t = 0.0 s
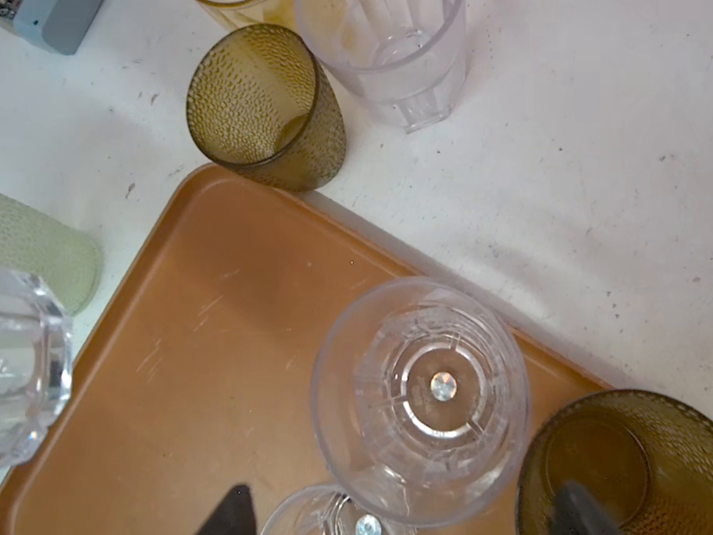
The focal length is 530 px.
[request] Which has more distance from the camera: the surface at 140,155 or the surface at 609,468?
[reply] the surface at 140,155
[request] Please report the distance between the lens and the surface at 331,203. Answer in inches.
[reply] 12.8 inches
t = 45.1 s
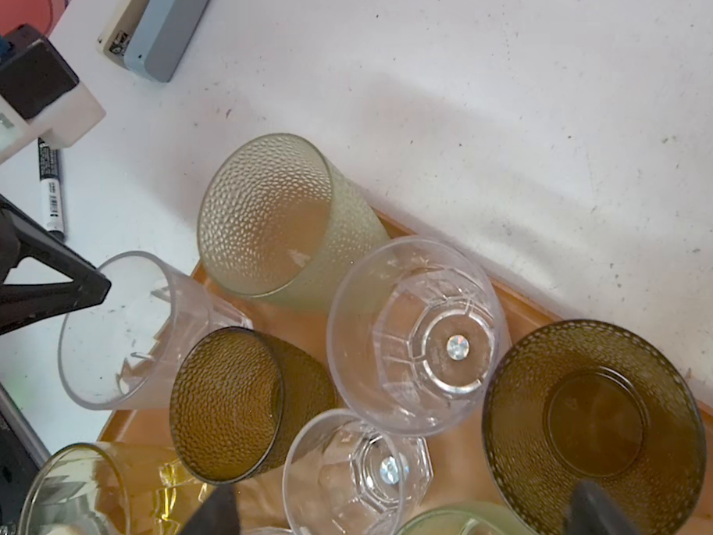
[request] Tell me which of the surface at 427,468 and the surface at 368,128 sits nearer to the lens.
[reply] the surface at 427,468
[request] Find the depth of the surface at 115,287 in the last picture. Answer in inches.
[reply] 13.2 inches
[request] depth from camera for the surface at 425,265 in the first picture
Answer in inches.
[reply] 11.8 inches
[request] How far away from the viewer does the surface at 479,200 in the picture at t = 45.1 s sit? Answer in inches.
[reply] 13.0 inches
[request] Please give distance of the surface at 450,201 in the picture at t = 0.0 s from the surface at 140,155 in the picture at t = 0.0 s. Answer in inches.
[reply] 8.6 inches
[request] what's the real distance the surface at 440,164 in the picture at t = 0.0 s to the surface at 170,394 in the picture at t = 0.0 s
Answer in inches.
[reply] 8.1 inches
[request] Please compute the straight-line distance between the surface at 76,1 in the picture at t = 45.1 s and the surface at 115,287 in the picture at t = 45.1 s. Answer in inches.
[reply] 16.4 inches
